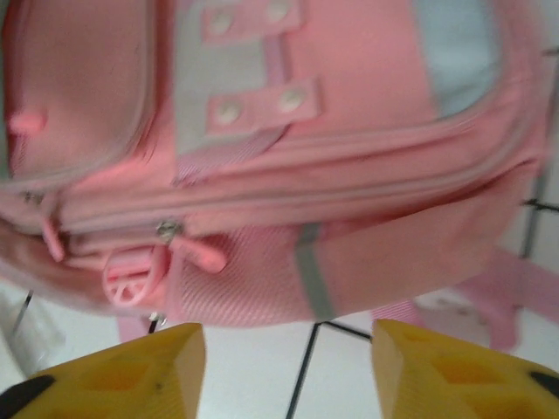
Query: If the robot picked up the pink plastic buckle at [133, 274], which way would it have to carry it in the image to reach the backpack at [241, 161], down or up?
A. down
B. up
Result: B.
Query: To open up space between the gripper and the backpack at [241, 161], which way should the gripper move sideways?
A. right
B. left
Result: A.
Query: From the viewpoint of the camera, is the backpack at [241, 161] to the right or left of the pink plastic buckle at [133, 274]?
A. right
B. left
Result: A.
Query: Would the gripper fingertips overshoot the backpack at [241, 161] given a forward move of 5.9 in?
A. No
B. Yes
Result: B.
